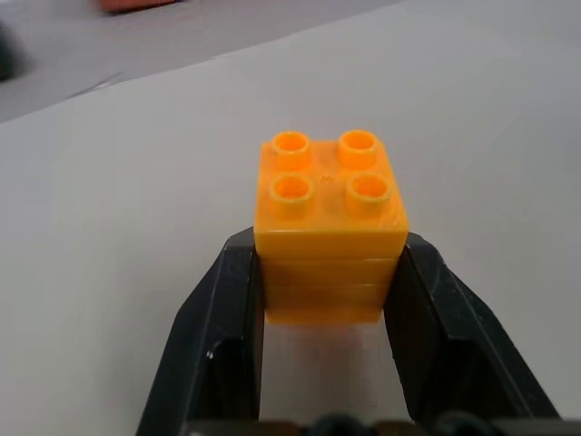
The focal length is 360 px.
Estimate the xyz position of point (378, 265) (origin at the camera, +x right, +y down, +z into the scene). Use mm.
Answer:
(18, 10, 75)

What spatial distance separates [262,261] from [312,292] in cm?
1.4

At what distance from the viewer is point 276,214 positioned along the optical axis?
7.2 cm

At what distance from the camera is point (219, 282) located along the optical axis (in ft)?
0.219

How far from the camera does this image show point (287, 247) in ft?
0.238

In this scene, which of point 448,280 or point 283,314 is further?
point 283,314

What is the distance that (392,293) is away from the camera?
0.261ft

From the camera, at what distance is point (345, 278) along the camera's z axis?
3.06 inches

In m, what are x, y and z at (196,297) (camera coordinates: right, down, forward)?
(-0.017, 0.014, 0.065)

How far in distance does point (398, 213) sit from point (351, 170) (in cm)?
1.7

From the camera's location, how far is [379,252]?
0.073 m

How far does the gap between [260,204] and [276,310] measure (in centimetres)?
2.8

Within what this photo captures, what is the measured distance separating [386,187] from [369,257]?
0.049 feet

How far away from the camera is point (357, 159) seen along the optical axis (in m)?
0.081

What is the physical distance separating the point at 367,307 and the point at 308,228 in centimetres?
2.8

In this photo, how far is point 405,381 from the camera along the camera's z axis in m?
0.071

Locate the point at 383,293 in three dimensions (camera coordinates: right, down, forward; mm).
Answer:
(21, 17, 81)

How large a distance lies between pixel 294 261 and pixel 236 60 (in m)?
0.231

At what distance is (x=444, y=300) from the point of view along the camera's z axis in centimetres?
6.3
